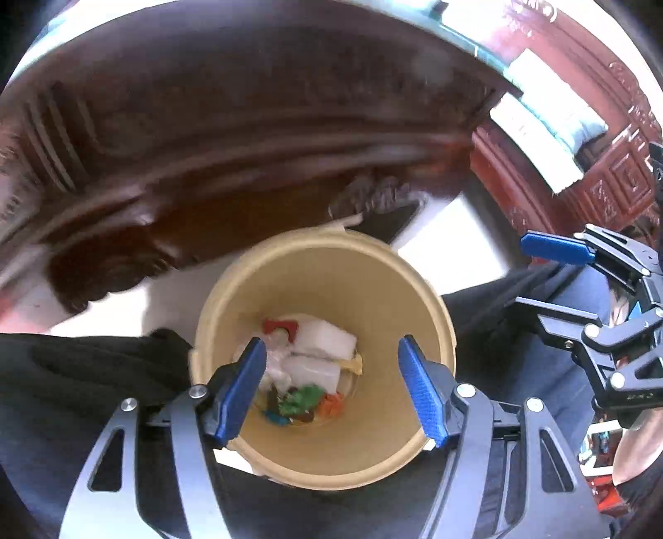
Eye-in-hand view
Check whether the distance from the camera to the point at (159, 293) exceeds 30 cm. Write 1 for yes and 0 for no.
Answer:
1
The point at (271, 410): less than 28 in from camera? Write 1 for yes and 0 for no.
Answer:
1
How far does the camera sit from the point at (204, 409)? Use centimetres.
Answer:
Its depth is about 6.9 cm.
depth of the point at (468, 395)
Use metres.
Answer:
Looks like 0.070 m.
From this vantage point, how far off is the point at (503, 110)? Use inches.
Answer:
About 19.3 in.
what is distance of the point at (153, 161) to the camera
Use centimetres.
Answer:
Estimated at 13.5 cm.
